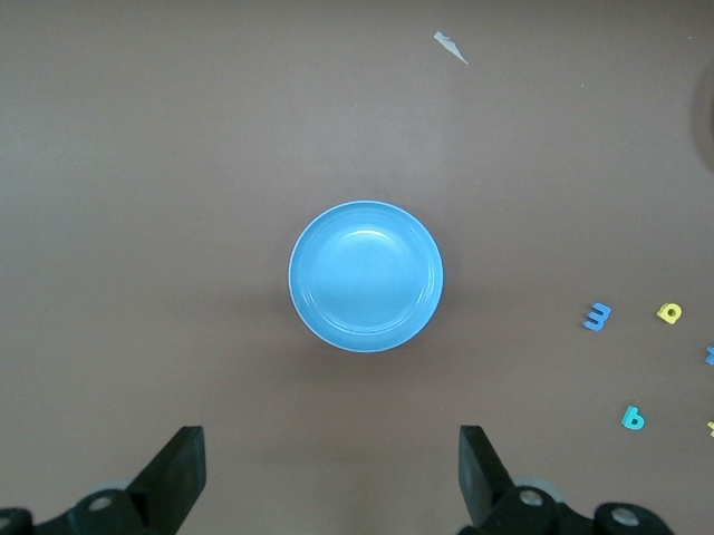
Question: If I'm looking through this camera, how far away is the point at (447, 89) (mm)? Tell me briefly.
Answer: Around 541 mm.

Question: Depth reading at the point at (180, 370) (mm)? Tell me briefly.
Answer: Looks like 601 mm.

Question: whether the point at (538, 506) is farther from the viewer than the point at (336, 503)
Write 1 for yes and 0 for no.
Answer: 0

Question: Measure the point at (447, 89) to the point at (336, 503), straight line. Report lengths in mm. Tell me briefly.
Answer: Around 594 mm.

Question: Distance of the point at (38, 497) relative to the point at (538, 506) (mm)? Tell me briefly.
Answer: Roughly 790 mm.

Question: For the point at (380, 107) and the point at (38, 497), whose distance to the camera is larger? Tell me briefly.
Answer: The point at (38, 497), it's more distant.

